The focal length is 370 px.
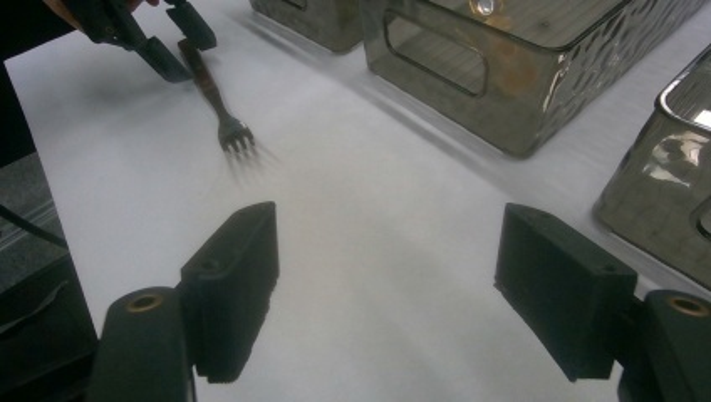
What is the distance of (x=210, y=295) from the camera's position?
66 mm

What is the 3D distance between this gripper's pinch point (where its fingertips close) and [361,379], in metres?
0.09

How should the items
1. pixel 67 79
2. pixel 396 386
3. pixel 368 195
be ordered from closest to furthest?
pixel 396 386
pixel 368 195
pixel 67 79

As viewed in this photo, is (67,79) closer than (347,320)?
No

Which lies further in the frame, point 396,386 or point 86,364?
point 86,364

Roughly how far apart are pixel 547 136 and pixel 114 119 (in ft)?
1.11

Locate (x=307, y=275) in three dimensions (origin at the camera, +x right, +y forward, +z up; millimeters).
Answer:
(-26, 201, -41)

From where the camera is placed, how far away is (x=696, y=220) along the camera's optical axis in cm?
14.7

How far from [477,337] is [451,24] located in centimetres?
16.1

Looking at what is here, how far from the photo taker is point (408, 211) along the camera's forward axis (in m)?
0.21

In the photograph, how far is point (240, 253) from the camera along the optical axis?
2.90 inches

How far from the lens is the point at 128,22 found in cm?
26.7

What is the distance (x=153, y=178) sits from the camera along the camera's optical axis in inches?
10.39

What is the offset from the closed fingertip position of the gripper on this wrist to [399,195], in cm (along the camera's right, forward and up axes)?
(1.8, 11.0, 1.0)

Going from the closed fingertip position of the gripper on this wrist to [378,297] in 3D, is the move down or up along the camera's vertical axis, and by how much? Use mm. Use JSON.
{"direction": "down", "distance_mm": 43}

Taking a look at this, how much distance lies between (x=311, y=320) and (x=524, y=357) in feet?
0.33

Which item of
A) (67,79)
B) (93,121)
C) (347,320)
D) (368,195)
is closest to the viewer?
(347,320)

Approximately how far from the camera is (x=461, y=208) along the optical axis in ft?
0.69

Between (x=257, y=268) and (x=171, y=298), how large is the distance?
0.02 m

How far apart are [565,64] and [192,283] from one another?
0.601 ft

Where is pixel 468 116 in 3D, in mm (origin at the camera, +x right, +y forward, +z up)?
(72, 231, 54)

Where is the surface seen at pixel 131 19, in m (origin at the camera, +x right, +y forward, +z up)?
(-0.167, 0.270, 0.136)

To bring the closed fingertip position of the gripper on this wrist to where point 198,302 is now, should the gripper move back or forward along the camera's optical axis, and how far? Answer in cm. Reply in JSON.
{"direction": "back", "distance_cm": 4.6}

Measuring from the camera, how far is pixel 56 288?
340 mm

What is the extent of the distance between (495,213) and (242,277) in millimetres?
167

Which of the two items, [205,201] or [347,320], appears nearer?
[347,320]

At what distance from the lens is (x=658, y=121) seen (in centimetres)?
13.8
